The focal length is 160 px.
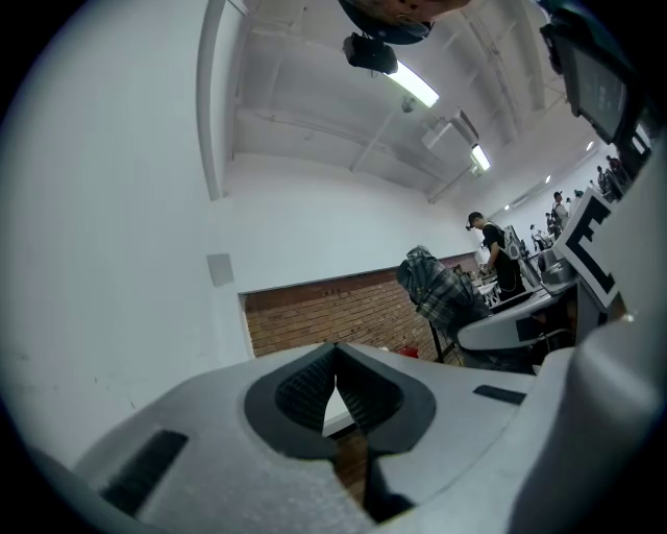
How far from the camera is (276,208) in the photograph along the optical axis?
1.443m

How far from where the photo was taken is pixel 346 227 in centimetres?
173.0

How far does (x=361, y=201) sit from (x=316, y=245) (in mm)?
1061

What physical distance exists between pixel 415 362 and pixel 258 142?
2350 mm

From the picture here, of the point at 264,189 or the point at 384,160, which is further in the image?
the point at 384,160

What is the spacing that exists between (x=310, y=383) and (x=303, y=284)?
1.392 m

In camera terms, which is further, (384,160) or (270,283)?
(384,160)

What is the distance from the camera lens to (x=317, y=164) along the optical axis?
2.022 meters

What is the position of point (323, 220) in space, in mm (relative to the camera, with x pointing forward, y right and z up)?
(1627, -118, 494)

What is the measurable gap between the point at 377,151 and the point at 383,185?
59.6 centimetres

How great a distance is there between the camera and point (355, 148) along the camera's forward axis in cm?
201.4

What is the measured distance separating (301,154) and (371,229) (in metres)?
1.423

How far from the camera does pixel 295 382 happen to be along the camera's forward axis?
0.067 metres

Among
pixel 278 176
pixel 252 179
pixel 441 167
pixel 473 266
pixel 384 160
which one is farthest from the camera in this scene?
pixel 473 266

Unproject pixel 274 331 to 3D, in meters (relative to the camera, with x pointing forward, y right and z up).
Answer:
(1.174, -0.485, -0.519)

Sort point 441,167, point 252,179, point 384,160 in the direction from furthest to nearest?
point 441,167 → point 384,160 → point 252,179

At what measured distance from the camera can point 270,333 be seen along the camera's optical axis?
45.43 inches

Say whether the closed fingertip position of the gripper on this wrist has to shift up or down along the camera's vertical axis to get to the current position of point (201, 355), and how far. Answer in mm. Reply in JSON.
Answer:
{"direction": "down", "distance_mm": 334}

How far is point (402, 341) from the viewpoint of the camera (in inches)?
64.28

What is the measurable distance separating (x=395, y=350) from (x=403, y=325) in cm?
32.4

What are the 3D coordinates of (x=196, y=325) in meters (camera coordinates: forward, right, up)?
(0.549, -0.623, -0.266)

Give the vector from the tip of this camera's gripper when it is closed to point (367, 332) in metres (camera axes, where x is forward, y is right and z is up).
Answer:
(1.395, 0.322, -0.607)

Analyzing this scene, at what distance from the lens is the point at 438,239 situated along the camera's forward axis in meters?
2.708

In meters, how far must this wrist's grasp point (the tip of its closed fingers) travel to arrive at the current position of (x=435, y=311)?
0.117

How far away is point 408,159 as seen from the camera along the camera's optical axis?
2431 mm

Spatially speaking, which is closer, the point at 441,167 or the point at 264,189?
the point at 264,189

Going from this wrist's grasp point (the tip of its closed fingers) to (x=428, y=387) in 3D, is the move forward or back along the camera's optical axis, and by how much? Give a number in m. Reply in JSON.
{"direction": "back", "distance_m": 0.058}
